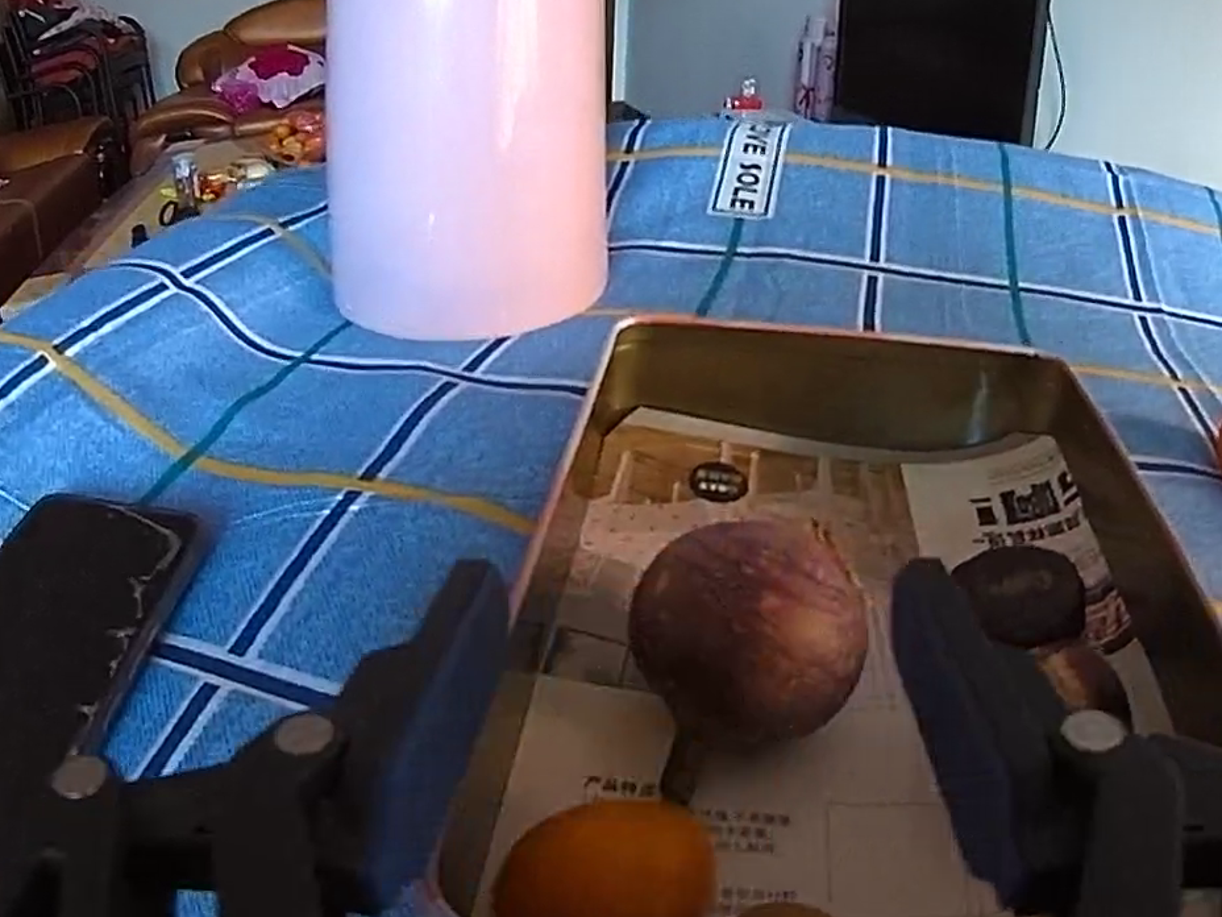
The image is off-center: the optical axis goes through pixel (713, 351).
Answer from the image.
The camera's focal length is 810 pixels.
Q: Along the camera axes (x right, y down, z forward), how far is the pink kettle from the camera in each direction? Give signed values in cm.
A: (-9.1, -12.1, 29.6)
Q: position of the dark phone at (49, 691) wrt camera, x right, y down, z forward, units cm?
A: (-16.2, 8.0, 14.1)
